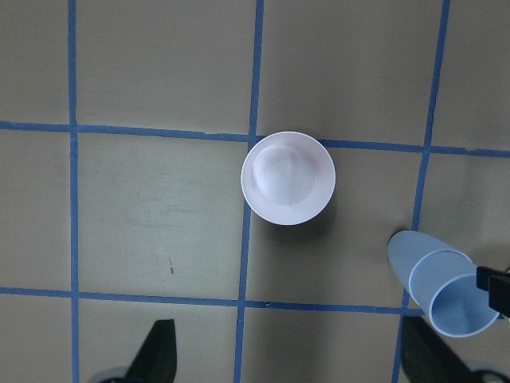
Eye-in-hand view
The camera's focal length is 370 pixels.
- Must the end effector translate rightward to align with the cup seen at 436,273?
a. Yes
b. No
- a
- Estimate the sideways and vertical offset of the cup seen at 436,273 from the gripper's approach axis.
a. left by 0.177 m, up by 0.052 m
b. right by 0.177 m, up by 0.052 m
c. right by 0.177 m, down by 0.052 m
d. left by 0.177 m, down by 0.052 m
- c
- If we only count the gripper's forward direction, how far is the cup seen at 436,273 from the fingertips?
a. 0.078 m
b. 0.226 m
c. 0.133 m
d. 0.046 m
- b
